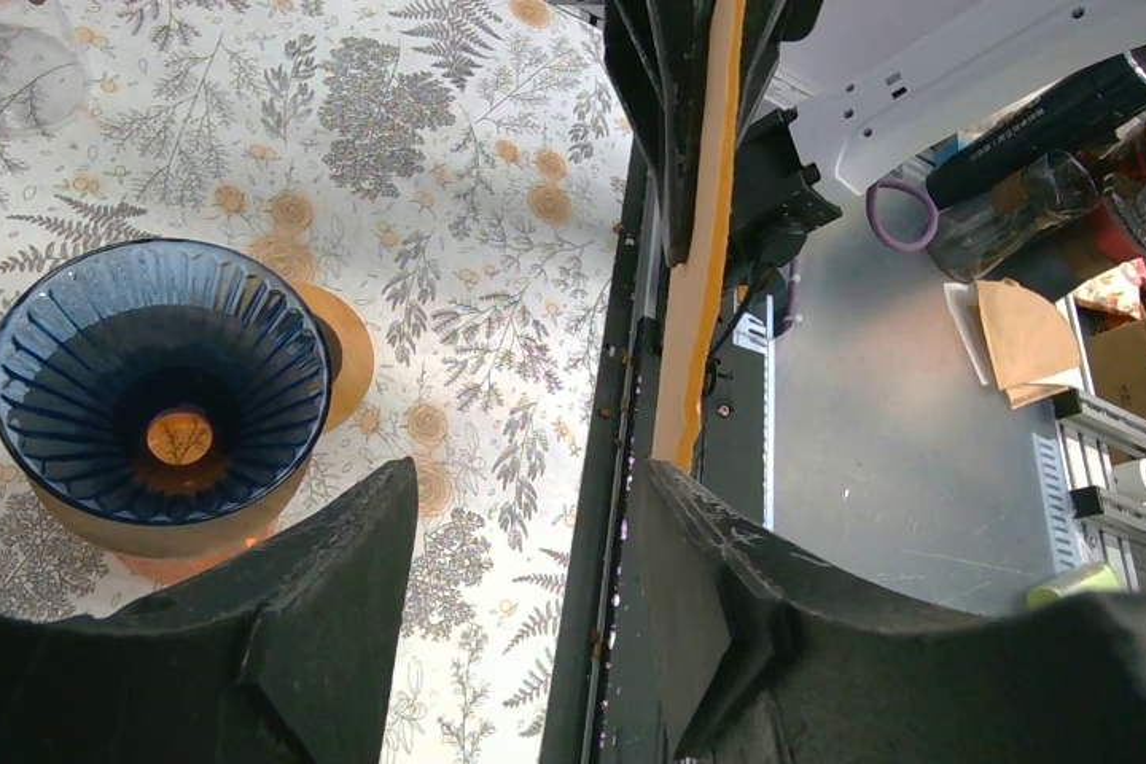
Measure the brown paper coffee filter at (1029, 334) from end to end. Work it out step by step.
Physical size ≈ 10.2 cm
Opposite edges: (1015, 284), (1041, 377)
Size in pixels = sqrt((1041 - 1015)^2 + (377 - 284)^2) = 97 px
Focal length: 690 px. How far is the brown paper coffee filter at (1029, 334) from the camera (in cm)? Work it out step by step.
Depth = focal length * physical size / size in pixels = 690 * 10.2 / 97 = 72.6 cm
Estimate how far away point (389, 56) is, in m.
0.55
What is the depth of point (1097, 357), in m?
2.34
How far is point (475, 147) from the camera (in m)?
0.55
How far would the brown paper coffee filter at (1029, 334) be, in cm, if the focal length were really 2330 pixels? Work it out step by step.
Depth = focal length * physical size / size in pixels = 2330 * 10.2 / 97 = 245.0 cm
